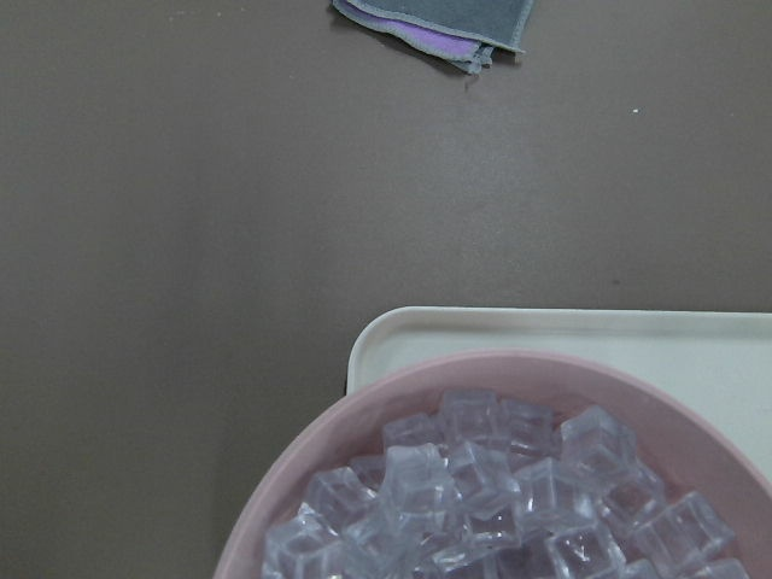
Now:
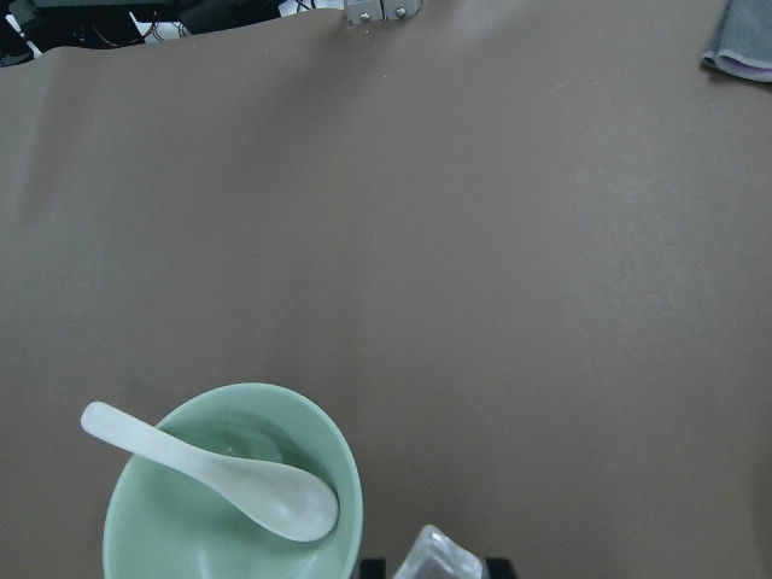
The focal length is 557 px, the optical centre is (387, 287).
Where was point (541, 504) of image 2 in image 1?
[12, 470]
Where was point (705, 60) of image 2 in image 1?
[330, 2]
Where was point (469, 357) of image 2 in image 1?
out of view
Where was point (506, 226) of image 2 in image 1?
[70, 167]
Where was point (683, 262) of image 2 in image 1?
[233, 219]
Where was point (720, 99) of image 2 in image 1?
[329, 45]
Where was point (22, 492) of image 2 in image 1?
out of view
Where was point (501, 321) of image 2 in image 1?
[32, 273]
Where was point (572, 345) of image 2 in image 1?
[96, 303]
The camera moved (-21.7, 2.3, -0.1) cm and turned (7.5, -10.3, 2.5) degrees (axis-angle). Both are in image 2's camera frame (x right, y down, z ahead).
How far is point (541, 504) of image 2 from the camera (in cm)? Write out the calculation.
Match in image 1: (12, 470)
Lens distortion: small
Corrected for the turn = (12, 470) rotated by (-7.5, 10.3, -2.5) degrees = (137, 546)
Shift in x = 137 - 541 = -404 px
Pixels from centre = 137 - 387 = -250 px
Depth = (focal length · move right - pixels from centre · move ahead) / shift = (557 · (-21.7) - (-250) · (-0.1)) / (-404) = (-12086.9 - 25) / (-404) = -12111.9 / (-404) = 30.0 cm
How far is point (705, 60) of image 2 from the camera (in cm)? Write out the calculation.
Match in image 1: (330, 2)
Lens distortion: small
Corrected for the turn = (330, 2) rotated by (-7.5, 10.3, -2.5) degrees = (421, 90)
Shift in x = 421 - 705 = -284 px
Pixels from centre = 421 - 387 = 34 px
Depth = (focal length · move right - pixels from centre · move ahead) / shift = (557 · (-21.7) - 34 · (-0.1)) / (-284) = (-12086.9 - (-3.4)) / (-284) = -12083.5 / (-284) = 42.5 cm
